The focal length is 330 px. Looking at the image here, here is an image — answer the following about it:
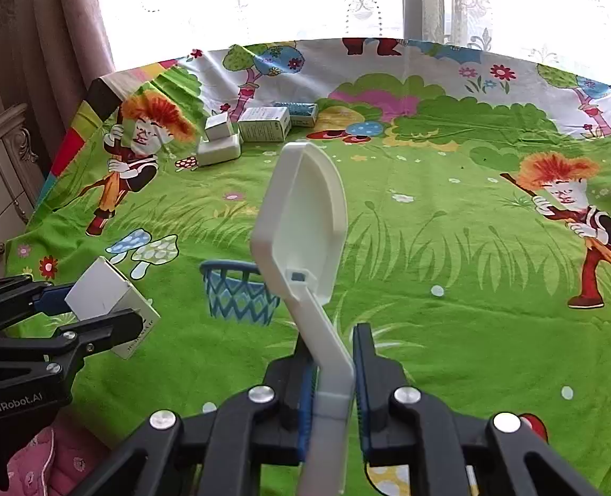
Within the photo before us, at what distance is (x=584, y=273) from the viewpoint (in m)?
0.21

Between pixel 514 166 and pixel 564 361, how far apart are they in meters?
0.28

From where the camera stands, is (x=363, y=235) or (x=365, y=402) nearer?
(x=365, y=402)

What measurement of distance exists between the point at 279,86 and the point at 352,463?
0.56 m

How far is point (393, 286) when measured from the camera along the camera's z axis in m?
0.24

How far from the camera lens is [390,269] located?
9.82 inches

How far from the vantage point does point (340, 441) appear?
3.23 inches

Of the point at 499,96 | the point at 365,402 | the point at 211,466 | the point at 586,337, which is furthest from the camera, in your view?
the point at 499,96

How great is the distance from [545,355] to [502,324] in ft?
0.13

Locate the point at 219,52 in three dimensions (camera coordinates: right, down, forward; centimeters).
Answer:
(-18.7, -40.3, 57.5)

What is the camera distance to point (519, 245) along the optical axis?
25.0 cm

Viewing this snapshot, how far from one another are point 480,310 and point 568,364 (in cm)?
7.9

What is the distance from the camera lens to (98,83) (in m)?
0.38

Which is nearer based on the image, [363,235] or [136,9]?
[363,235]

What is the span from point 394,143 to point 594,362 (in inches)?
14.33

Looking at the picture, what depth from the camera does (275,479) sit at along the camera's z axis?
0.474 feet

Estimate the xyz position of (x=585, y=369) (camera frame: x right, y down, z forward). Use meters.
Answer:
(0.189, 0.085, 0.150)

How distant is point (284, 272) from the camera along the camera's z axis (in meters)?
0.09

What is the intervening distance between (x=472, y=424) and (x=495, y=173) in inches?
14.35

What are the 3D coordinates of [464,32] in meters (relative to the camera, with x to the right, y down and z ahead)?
(0.272, -0.386, 0.436)

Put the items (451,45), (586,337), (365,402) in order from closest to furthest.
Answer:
(365,402), (586,337), (451,45)

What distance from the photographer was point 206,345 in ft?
0.71

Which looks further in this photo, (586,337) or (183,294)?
(183,294)
